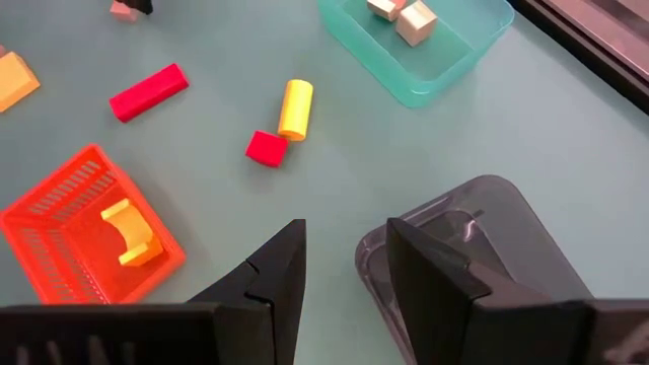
Suppose a grasp at the current spot misses the yellow wooden arch block near (123, 214). Seen from the camera, which side of the empty grasp is the yellow wooden arch block near (123, 214) on, left or right?
A) right
B) left
B) left

In pixel coordinates with the origin at the top-left and y increasing downward, which has the smaller y value: the red block near (160, 85) or the yellow wooden arch block near (123, 214)?
A) the yellow wooden arch block
B) the red block
B) the red block

If the picture were flipped upside down, would the red block near (160, 85) be below the yellow wooden arch block near (123, 214)?
A) no
B) yes
B) yes

From the camera's view, which side of the gripper is the red block near (160, 85) not on, left or right?
A) right
B) left
A) right

